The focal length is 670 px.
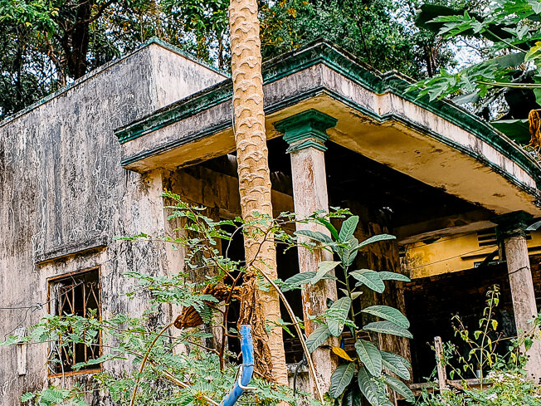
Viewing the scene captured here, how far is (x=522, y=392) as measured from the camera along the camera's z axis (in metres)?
3.70

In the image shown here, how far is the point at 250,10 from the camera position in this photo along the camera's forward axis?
3600 mm

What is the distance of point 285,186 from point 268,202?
16.2ft

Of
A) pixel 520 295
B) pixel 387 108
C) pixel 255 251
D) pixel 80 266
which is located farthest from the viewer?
pixel 520 295

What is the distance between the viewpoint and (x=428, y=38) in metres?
14.4

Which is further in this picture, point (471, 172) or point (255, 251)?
point (471, 172)

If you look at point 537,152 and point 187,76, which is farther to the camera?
point 537,152

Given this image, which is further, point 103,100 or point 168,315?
point 103,100

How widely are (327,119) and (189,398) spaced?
10.5 feet

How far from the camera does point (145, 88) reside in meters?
6.80

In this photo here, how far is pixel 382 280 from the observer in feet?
14.4

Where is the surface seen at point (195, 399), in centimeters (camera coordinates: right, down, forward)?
(-31, 83, 274)

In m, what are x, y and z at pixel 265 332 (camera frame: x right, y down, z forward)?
(-0.02, 0.56, 2.88)

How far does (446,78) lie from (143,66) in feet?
9.71

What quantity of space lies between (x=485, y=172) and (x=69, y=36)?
37.8 feet

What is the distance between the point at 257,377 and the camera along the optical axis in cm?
285

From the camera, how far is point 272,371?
2.90 meters

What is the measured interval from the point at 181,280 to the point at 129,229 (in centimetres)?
349

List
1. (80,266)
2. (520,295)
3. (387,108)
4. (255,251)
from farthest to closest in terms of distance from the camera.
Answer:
1. (520,295)
2. (80,266)
3. (387,108)
4. (255,251)

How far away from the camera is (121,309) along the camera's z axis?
251 inches

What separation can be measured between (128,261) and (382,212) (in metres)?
4.41

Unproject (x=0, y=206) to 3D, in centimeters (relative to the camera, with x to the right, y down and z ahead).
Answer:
(-339, 3, 810)

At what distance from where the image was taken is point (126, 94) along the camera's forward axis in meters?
6.97
